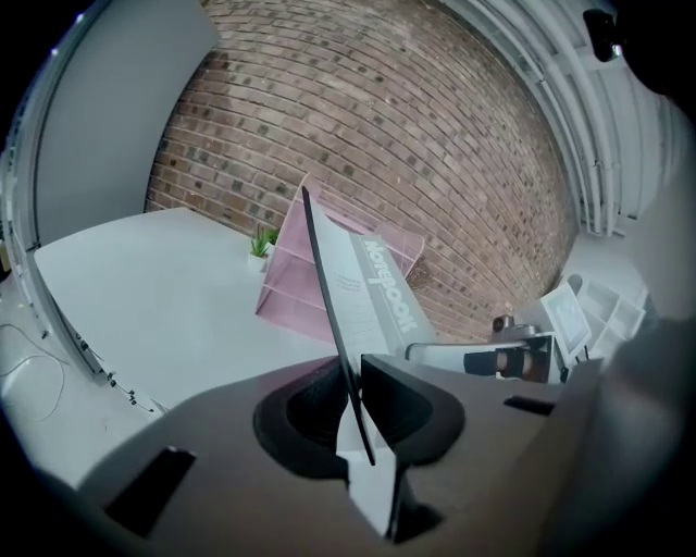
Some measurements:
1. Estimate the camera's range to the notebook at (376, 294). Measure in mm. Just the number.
156
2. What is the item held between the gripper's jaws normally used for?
It is normally used for writing notes.
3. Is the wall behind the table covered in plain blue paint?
No, the wall is made of reddish-brown brick.
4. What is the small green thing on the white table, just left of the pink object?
A potted plant
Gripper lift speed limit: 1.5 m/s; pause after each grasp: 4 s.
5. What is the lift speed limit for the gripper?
The lift speed limit is 1.5 m/s.
